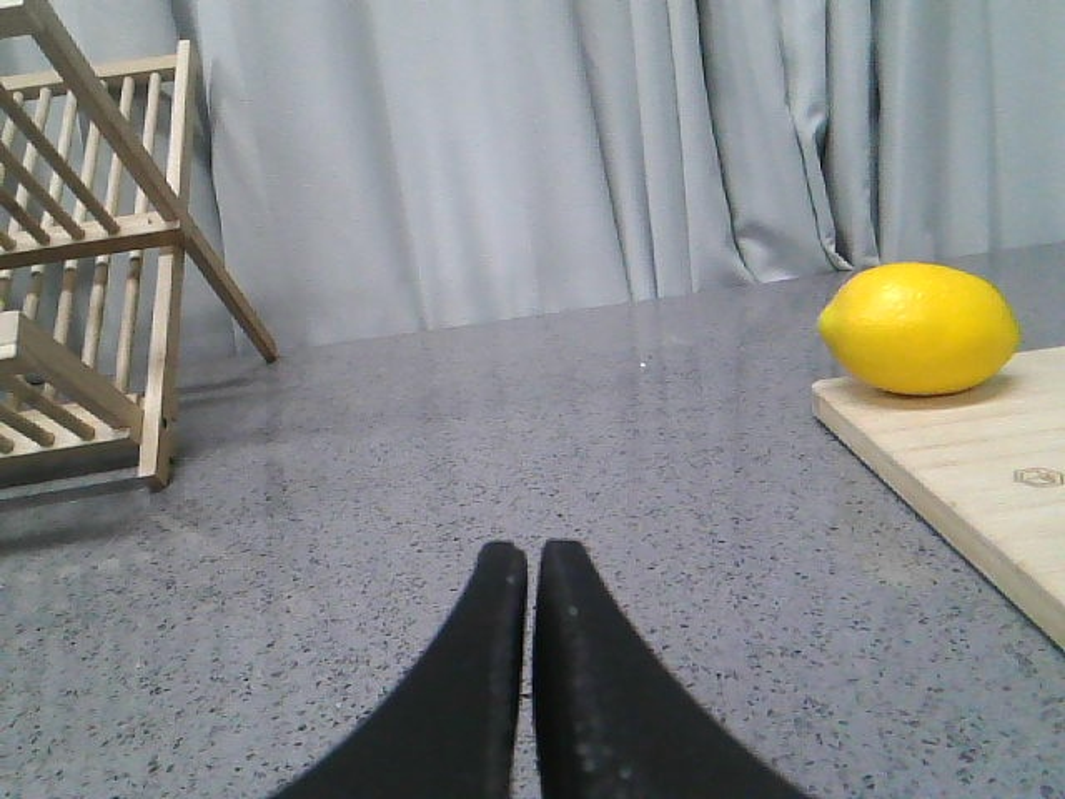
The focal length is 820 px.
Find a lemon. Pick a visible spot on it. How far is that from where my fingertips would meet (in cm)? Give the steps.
Where the fingertips would meet: pixel (530, 600), depth ≈ 11.6 cm
Lemon: pixel (919, 328), depth ≈ 37.4 cm
Forward = object depth − fingertip depth = 37.4 − 11.6 = 25.8 cm
Right of the fingertips ≈ 17.5 cm
Down from the fingertips ≈ -5.0 cm
Total distance = √(forward² + right² + down²) = √(25.8² + 17.5² + (-5.0)²) = 31.6 cm
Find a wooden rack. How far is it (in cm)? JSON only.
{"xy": [92, 283], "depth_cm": 59.9}
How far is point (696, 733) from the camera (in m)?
0.072
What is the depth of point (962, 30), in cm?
74.0
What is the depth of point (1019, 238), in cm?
78.4
